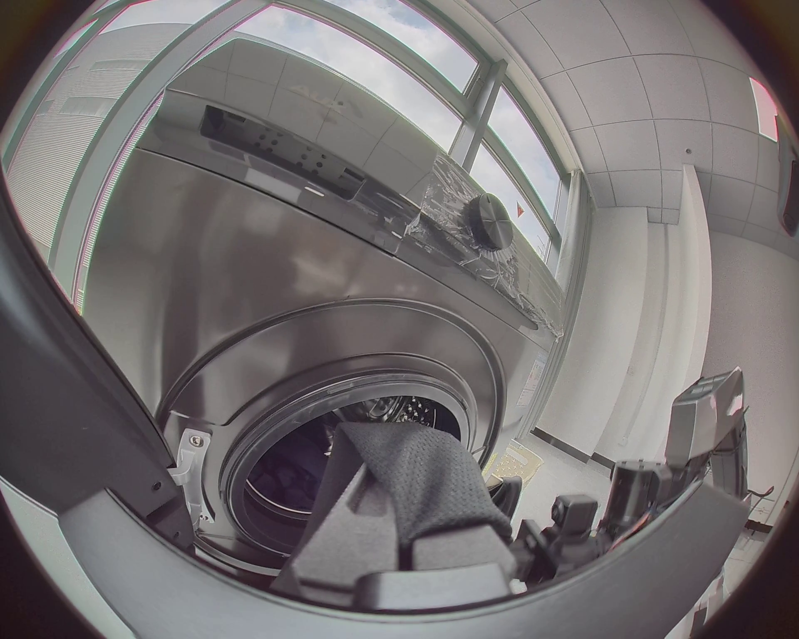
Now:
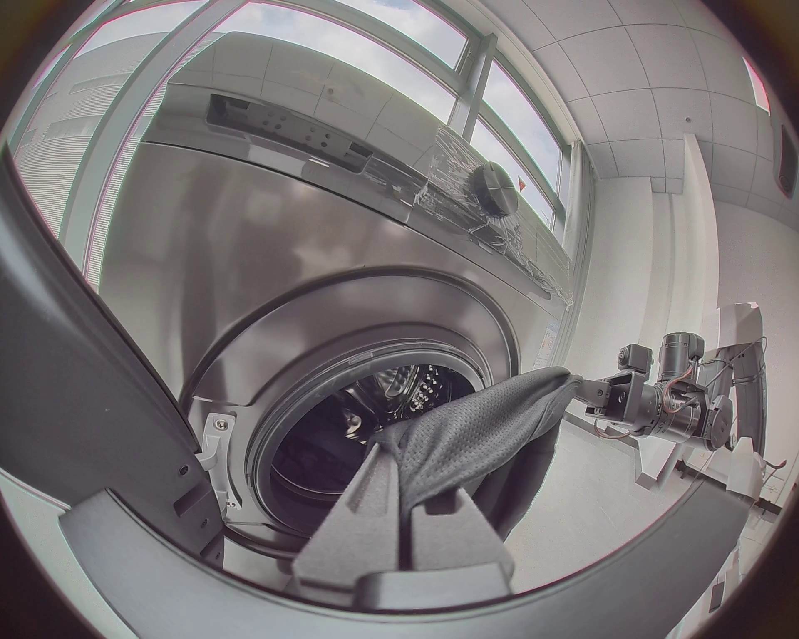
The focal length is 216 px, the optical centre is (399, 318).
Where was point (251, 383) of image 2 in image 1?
[229, 403]
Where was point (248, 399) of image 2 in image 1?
[225, 419]
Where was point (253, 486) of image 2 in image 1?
[226, 503]
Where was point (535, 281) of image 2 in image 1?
[525, 314]
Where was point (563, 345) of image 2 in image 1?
[551, 375]
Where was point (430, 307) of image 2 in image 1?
[416, 338]
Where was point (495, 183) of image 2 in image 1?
[491, 215]
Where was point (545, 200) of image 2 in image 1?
[542, 226]
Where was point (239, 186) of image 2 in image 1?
[231, 206]
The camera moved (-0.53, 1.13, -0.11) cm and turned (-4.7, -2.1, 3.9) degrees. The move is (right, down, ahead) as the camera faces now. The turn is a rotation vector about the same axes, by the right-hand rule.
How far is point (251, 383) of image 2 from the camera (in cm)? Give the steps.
Match in image 1: (229, 403)
Lens distortion: too large to triangulate
Depth ~ 14.1 cm
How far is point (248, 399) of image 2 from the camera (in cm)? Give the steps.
Match in image 1: (225, 419)
Lens distortion: too large to triangulate
Depth ~ 14.3 cm
